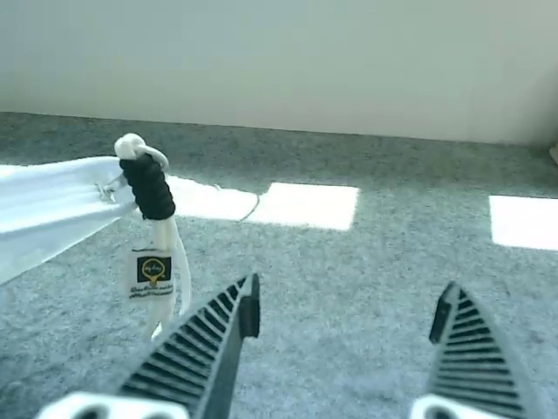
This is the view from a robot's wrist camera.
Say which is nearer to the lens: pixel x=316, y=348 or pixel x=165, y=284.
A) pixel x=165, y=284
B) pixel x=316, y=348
A
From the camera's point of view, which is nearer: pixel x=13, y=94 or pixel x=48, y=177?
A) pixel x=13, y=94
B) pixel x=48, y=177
B
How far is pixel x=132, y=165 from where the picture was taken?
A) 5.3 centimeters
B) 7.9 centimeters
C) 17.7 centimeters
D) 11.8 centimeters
C
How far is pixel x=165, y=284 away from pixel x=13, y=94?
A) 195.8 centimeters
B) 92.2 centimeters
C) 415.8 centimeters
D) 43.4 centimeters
D
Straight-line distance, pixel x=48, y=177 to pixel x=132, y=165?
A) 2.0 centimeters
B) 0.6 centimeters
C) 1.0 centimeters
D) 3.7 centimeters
D
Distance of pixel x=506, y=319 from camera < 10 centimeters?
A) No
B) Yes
A
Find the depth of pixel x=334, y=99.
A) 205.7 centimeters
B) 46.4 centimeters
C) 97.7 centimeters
B
